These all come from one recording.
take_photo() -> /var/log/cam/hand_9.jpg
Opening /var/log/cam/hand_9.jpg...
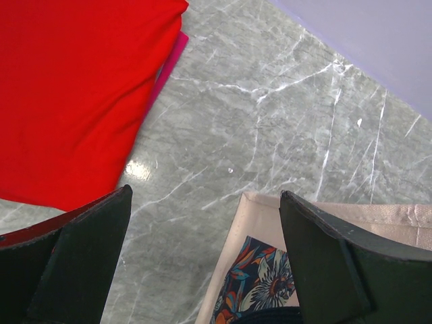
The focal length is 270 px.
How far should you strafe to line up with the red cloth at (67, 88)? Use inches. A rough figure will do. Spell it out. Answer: six inches to the left
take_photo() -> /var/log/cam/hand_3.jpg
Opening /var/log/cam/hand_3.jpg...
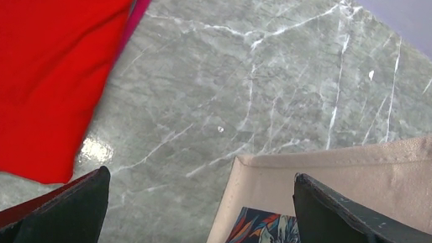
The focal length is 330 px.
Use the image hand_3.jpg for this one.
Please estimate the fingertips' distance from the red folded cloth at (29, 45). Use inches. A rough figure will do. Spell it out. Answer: eight inches
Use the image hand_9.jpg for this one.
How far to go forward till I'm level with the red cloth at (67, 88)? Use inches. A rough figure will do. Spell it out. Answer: six inches
